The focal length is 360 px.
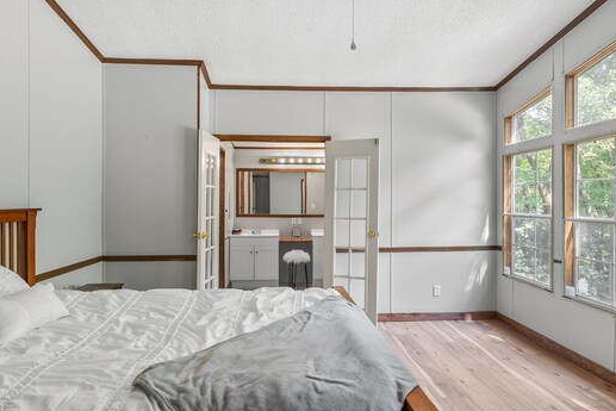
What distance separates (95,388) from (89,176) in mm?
2705

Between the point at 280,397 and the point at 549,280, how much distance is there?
10.6 ft

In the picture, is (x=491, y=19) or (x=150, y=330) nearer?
(x=150, y=330)

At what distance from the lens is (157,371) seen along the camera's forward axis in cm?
118

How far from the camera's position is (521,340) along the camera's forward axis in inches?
138

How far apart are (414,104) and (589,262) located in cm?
235

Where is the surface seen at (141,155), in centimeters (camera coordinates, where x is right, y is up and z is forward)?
(-166, 49, 359)

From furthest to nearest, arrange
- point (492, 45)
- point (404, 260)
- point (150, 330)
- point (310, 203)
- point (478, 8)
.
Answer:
point (310, 203), point (404, 260), point (492, 45), point (478, 8), point (150, 330)

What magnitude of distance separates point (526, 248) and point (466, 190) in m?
0.89

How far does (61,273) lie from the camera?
279cm

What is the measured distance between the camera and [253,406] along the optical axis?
1032 millimetres

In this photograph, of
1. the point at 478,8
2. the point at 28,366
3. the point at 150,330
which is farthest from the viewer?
the point at 478,8

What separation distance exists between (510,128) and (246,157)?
3.99 m

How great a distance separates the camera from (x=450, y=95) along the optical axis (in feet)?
13.9

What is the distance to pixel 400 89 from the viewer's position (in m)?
4.21

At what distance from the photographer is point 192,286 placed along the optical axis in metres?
3.61

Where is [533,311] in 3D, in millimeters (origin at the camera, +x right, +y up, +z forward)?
(2233, -1056, 3518)

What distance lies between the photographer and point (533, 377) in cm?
269

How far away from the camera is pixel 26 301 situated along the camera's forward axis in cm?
163

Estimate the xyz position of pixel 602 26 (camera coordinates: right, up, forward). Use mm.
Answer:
(2206, 1334, 2762)

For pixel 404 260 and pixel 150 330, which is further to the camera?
pixel 404 260

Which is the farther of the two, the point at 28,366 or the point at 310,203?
the point at 310,203

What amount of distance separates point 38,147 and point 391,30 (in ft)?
9.23
